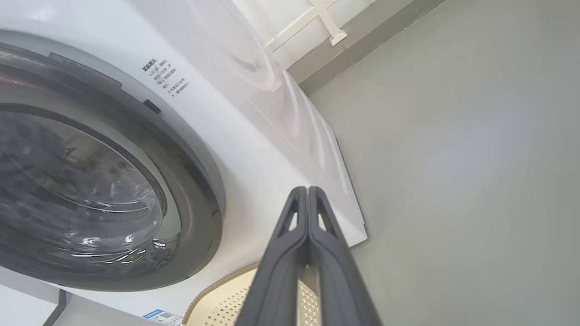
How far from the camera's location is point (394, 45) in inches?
41.43

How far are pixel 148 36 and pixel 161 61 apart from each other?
2.8 cm

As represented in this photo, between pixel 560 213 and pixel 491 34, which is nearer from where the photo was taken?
pixel 560 213

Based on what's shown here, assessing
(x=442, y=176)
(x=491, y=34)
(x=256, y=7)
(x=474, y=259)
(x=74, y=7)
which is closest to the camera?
(x=74, y=7)

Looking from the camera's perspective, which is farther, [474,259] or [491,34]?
[491,34]

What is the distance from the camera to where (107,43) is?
31.0 centimetres

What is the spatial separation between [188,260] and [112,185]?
18.8 centimetres

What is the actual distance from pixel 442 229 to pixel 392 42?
2.770 feet

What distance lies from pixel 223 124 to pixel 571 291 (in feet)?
1.683

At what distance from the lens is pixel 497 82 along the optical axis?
0.628 metres

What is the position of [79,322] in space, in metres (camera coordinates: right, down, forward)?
(-0.988, 0.748, 1.261)

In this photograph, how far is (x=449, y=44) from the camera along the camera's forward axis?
0.838m

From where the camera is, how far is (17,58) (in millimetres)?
266

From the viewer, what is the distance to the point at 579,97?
1.577 feet

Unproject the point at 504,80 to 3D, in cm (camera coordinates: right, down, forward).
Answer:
(49.8, -19.3, 62.1)

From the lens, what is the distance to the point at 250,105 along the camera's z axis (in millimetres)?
411

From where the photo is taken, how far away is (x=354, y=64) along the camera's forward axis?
116.7cm

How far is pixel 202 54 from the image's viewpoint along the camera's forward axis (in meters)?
0.368

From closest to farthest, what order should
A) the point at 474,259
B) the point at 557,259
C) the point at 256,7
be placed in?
the point at 557,259
the point at 474,259
the point at 256,7

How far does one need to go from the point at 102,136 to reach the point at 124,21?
135 mm

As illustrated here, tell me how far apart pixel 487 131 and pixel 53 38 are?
2.381 feet

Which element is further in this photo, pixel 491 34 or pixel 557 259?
pixel 491 34

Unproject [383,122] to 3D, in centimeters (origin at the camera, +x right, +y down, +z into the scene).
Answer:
(27.4, -12.0, 81.0)
